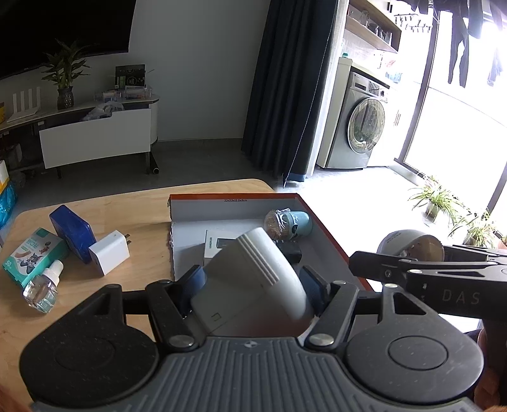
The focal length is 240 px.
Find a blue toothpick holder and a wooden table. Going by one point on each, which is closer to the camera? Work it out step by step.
Blue toothpick holder: at (290, 223), depth ≈ 36.0 cm
Wooden table: at (143, 203), depth ≈ 41.4 cm
Comparison: 36.0 < 41.4
Closer to the camera: blue toothpick holder
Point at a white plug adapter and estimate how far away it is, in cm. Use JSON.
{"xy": [109, 252], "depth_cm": 26.3}
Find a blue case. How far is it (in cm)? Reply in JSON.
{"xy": [73, 233], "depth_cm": 24.3}
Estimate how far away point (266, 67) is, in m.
1.33
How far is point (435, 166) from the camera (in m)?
1.96
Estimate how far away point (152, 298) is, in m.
0.08
